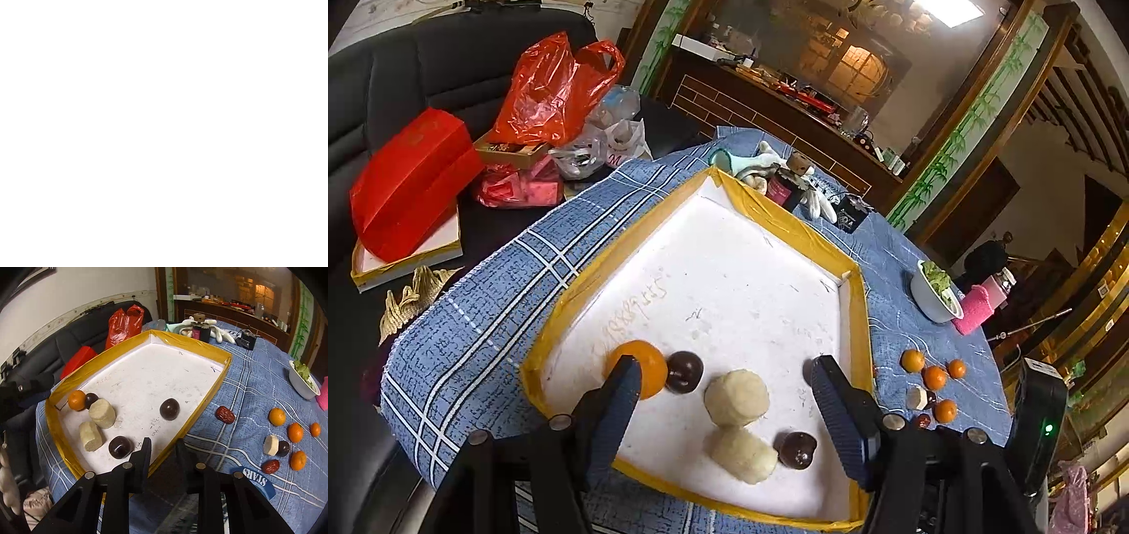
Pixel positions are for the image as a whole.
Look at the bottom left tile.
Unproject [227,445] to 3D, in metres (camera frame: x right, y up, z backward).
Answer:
(0.085, -0.048, -0.142)

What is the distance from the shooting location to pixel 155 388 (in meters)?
0.215

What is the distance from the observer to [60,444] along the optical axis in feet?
0.396

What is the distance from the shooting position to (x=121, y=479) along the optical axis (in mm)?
63

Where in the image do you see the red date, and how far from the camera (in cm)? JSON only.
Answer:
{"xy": [225, 414], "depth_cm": 16.3}

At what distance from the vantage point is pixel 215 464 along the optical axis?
0.128 m

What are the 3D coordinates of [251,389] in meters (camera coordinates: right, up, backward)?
(0.179, 0.039, -0.203)

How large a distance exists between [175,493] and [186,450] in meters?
0.056

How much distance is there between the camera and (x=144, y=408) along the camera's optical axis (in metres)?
0.189

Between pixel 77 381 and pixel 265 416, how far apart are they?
0.366 metres

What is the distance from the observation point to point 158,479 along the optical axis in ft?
0.405

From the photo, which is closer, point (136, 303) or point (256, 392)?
point (256, 392)

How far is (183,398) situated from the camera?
0.648ft

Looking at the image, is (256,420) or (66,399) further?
(66,399)

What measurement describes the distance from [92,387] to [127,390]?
8.3 cm

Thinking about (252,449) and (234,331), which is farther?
(234,331)

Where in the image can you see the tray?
(207,394)

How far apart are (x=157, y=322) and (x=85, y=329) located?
0.635 m

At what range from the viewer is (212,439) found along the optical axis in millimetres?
152
